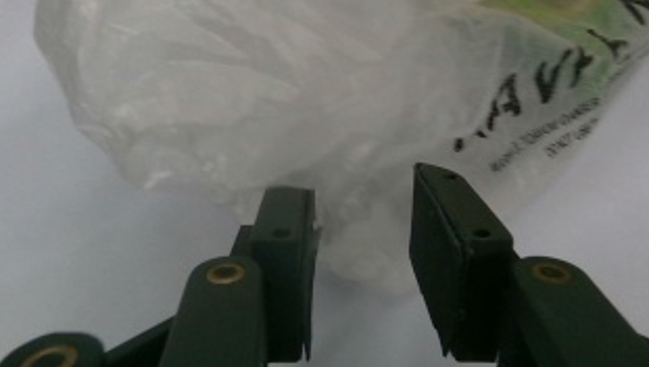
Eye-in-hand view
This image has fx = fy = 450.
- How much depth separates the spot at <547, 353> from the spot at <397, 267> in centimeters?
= 6.3
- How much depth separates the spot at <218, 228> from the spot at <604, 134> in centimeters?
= 3.9
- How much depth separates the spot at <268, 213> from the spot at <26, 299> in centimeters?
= 3.6
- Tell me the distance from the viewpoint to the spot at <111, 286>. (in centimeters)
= 12.6
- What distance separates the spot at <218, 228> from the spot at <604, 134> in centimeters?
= 13.9
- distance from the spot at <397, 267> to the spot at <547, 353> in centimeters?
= 6.4
